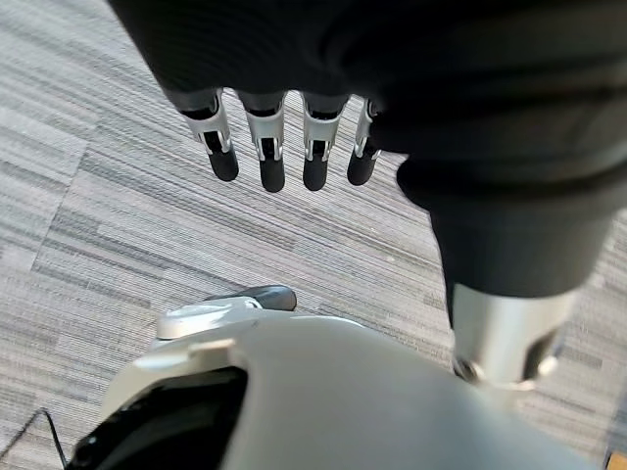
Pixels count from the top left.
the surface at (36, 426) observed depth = 0.60 meters
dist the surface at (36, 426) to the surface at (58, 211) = 0.43 meters
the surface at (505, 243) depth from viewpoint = 0.07 meters
